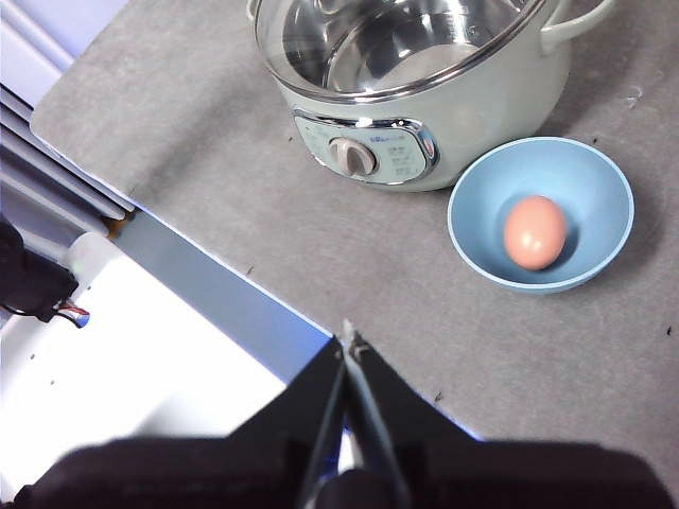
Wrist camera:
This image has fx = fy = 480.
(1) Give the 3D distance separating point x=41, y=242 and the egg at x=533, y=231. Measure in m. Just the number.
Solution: 1.594
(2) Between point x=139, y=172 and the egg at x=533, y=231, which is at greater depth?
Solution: point x=139, y=172
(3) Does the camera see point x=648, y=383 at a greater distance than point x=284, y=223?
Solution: no
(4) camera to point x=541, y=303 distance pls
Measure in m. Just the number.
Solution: 0.362
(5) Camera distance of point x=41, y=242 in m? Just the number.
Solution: 1.506
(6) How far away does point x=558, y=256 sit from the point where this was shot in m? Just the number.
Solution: 0.359
